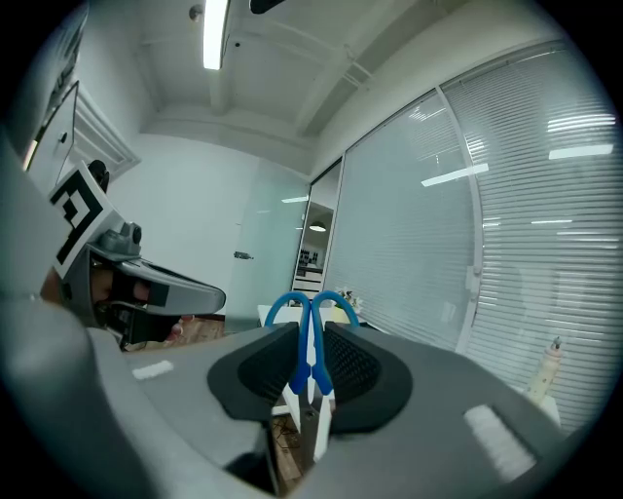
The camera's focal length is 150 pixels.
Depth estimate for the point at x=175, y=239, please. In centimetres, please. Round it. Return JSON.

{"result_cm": 156}

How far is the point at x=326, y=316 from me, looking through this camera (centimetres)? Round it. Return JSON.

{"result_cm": 86}

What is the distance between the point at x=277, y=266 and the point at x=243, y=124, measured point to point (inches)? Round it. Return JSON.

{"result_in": 105}

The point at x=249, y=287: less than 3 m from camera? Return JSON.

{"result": true}

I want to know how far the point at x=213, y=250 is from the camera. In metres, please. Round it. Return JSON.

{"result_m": 1.77}

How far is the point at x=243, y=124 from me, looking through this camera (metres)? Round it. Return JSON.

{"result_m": 2.08}

